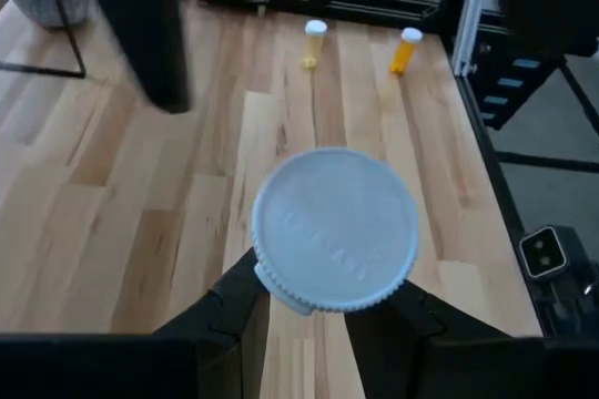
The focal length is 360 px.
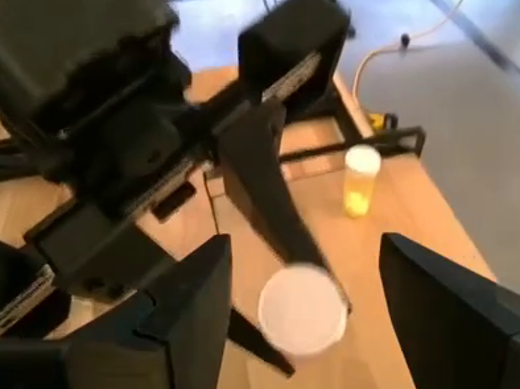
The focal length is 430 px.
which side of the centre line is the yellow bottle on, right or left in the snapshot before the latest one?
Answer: right
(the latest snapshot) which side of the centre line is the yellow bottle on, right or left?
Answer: right
